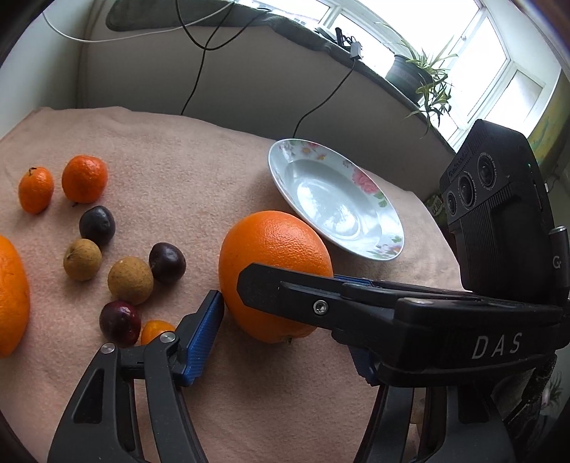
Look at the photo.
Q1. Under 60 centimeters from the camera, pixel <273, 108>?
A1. Yes.

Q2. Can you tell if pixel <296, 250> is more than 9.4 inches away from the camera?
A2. No.

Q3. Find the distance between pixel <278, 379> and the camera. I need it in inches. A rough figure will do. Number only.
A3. 4

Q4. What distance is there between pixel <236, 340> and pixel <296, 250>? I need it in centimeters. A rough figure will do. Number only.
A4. 6

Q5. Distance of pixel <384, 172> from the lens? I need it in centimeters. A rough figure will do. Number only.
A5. 60

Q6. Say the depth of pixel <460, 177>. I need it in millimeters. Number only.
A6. 97

